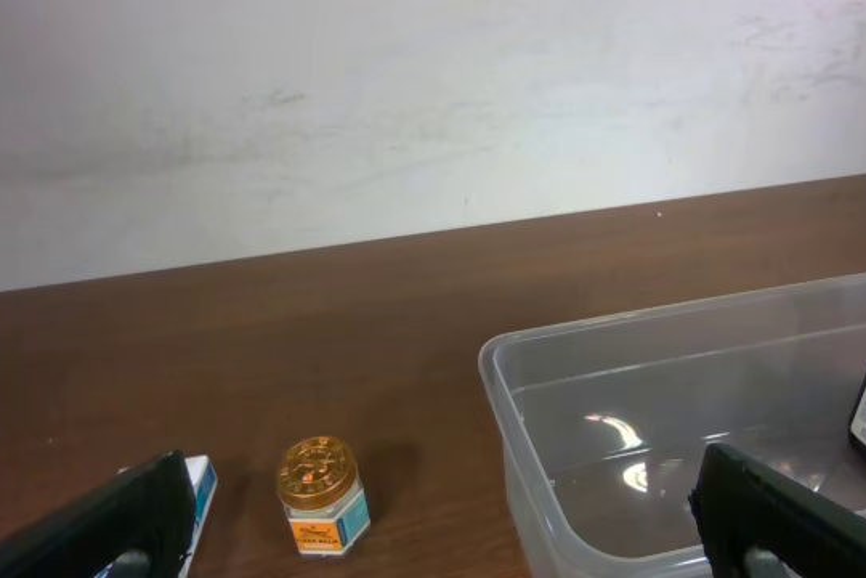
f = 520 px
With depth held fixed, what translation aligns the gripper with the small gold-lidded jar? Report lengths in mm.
60 millimetres left; 121 millimetres down.
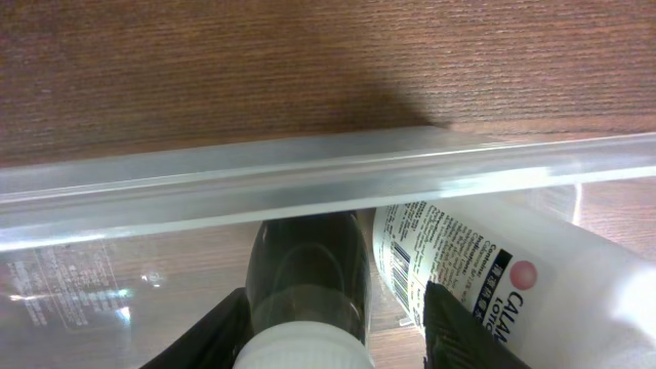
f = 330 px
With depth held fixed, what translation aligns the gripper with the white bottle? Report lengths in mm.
46 millimetres right; 25 millimetres up.
